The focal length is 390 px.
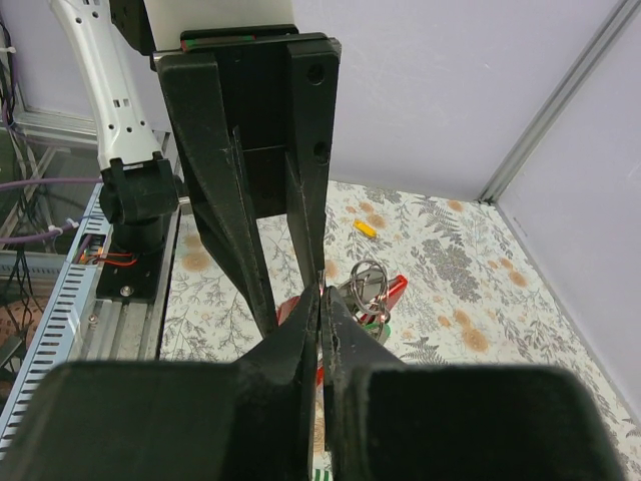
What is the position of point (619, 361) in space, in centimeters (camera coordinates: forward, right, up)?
(66.8, 51.0, -20.1)

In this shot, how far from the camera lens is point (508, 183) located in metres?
0.95

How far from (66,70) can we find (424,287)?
28.15 inches

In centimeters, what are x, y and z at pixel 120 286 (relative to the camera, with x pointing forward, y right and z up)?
(50.1, -26.1, -5.3)

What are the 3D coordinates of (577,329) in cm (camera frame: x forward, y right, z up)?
(72.3, 47.2, -15.7)

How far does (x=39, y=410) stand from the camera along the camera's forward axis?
32 mm

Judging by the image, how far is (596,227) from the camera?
0.73 metres

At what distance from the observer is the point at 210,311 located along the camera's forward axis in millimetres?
523

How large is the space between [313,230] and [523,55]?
78.7 cm

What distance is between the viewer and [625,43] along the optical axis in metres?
0.70

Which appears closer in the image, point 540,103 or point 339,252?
point 339,252

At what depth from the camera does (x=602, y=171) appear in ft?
2.39

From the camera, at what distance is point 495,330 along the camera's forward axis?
25.76 inches

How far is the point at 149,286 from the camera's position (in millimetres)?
513

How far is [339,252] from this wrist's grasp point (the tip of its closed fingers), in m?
0.53

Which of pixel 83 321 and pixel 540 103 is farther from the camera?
pixel 540 103

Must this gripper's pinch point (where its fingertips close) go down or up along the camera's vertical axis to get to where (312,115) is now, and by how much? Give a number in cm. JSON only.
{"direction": "up", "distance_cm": 7.2}

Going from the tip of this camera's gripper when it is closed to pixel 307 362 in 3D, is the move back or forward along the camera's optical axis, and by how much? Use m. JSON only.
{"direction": "back", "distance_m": 0.071}

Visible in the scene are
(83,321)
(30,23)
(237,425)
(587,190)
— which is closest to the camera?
(237,425)

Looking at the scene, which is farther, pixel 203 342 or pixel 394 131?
pixel 394 131

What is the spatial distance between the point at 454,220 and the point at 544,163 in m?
0.24

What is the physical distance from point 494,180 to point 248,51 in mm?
938

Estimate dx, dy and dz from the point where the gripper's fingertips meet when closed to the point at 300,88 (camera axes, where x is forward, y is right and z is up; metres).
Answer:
(0.006, -0.008, 0.081)

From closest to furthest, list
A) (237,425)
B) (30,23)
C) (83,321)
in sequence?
1. (237,425)
2. (83,321)
3. (30,23)

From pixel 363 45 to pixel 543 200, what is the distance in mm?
510

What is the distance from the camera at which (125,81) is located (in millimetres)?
436

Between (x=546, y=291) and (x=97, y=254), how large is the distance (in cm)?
79.4
